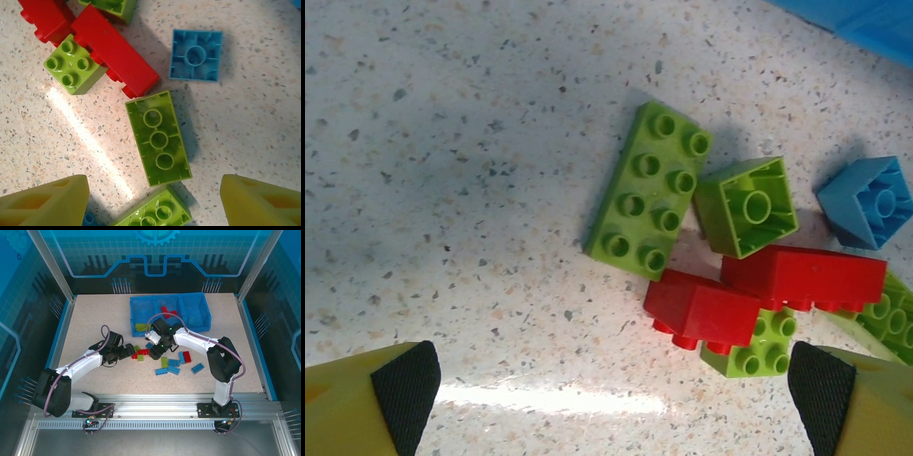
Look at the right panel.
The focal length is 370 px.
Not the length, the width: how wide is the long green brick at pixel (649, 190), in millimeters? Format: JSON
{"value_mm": 32}

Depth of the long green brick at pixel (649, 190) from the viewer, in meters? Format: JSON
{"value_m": 0.141}

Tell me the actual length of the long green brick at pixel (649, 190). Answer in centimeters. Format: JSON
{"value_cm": 6.3}

